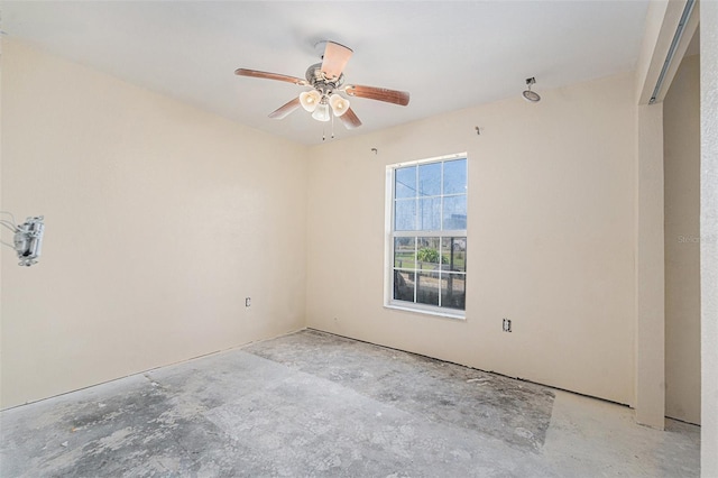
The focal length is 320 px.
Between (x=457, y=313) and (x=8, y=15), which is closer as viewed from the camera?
(x=8, y=15)

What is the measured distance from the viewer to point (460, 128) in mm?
3410

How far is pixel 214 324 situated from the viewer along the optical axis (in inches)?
144

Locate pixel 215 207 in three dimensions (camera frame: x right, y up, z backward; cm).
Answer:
(-167, 37, -369)

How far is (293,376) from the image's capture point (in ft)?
9.94

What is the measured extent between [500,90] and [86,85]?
3.66m

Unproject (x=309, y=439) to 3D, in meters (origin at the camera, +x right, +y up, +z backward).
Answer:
(-0.32, -1.29, -2.04)

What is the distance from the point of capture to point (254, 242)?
13.5ft

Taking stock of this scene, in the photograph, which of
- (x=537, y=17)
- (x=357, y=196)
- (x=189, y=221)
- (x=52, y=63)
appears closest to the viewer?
(x=537, y=17)

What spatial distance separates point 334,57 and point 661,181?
241 centimetres

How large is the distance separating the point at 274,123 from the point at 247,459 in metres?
3.40

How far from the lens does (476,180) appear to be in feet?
10.9

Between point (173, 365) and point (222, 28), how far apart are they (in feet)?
10.2

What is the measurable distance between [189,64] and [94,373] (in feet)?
9.09

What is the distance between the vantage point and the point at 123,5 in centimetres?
197

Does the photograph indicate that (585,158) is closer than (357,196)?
Yes

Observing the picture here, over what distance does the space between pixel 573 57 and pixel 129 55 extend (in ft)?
11.4

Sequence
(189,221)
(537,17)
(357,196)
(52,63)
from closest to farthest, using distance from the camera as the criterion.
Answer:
(537,17)
(52,63)
(189,221)
(357,196)

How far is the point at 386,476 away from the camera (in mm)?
1720

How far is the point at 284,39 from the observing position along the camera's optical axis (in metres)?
2.26

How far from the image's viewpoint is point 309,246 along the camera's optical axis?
15.7 feet

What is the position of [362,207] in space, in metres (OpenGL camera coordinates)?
(0.05, 0.43, -4.20)
